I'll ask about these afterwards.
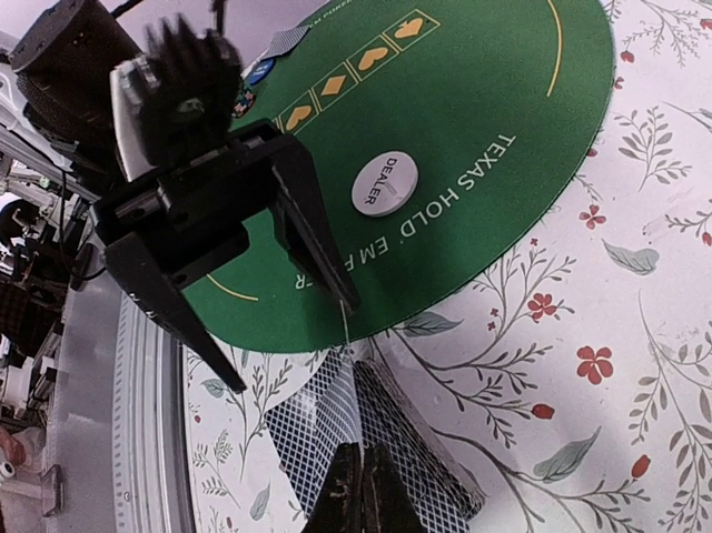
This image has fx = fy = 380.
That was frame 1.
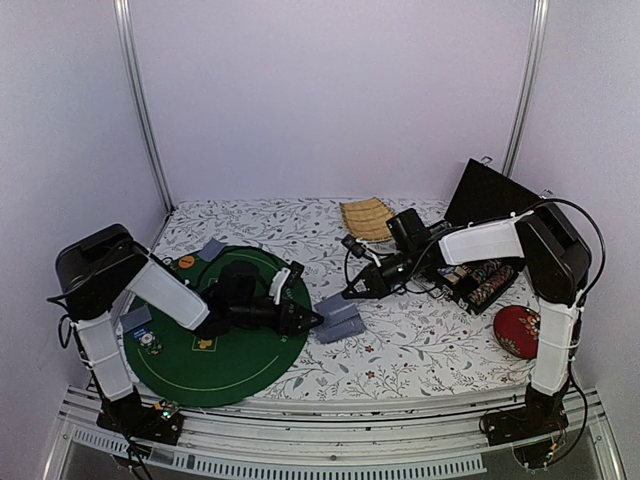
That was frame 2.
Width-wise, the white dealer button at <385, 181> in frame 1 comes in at 4.7 centimeters.
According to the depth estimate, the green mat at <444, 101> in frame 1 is 23.6 centimeters from the camera.
